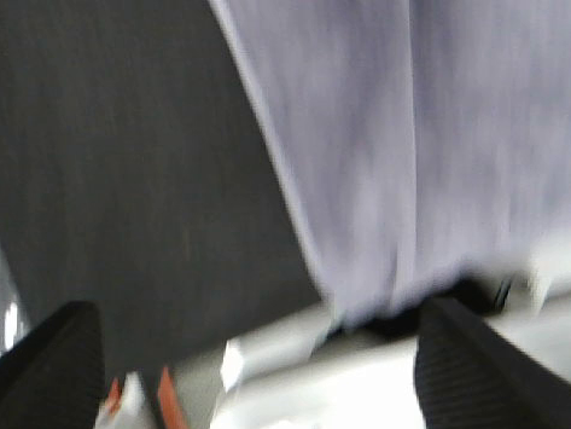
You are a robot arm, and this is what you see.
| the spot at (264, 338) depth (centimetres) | 29.7 |
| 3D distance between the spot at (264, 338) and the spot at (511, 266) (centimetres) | 12.2 |
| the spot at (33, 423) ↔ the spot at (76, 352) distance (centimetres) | 1.8 |
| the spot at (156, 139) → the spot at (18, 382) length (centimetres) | 19.9 |
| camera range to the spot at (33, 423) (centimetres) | 8.7 |
